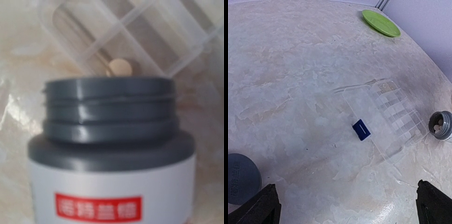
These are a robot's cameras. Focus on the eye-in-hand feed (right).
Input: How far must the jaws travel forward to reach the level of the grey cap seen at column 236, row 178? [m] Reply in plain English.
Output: I'd say 0.022 m.
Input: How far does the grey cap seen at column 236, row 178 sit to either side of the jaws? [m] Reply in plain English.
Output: 0.103 m left, roughly.
